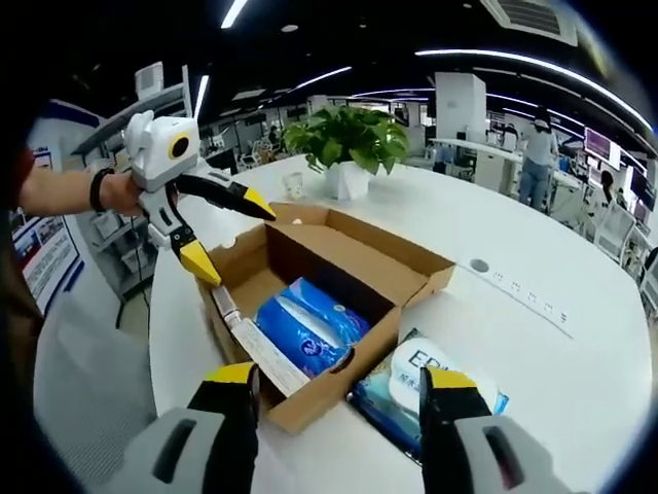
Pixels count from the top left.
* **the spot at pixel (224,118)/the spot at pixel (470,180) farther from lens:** the spot at pixel (224,118)
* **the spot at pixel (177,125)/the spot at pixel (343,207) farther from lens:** the spot at pixel (343,207)
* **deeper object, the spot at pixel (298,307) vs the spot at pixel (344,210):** the spot at pixel (344,210)
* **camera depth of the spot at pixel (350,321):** 0.228 m
